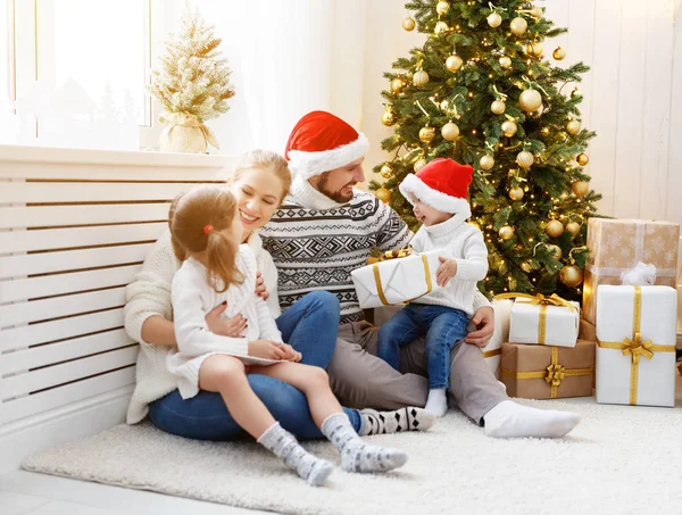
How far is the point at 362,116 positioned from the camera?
12.2 feet

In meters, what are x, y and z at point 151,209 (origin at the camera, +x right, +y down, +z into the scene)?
(-0.52, -0.13, 2.33)

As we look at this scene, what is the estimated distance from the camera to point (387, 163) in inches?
126

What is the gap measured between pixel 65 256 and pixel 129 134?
526 millimetres

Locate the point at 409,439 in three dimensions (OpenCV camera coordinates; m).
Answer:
(0.17, 0.46, 2.11)

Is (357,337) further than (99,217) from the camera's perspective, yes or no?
Yes

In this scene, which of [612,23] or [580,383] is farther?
[612,23]

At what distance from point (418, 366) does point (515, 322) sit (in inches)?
13.9

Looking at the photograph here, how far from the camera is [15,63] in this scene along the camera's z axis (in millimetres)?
2533

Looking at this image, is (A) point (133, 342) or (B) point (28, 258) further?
(A) point (133, 342)

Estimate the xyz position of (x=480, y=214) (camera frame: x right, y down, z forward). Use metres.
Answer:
(0.52, -0.16, 3.12)

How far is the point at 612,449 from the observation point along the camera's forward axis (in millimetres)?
2080

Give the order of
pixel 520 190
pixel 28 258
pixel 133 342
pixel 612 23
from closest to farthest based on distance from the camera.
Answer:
pixel 28 258
pixel 133 342
pixel 520 190
pixel 612 23

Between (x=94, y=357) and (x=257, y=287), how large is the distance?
17.9 inches

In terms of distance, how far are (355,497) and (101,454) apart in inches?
25.7

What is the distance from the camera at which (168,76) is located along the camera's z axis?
2777mm

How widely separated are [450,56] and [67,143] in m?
1.40

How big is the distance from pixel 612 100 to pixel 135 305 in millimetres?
2313

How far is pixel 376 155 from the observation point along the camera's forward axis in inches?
145

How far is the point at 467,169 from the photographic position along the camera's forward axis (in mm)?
2553

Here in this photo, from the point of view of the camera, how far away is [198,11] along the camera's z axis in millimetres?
2896

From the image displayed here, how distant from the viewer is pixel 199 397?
2.01 metres

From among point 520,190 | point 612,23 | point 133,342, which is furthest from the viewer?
point 612,23
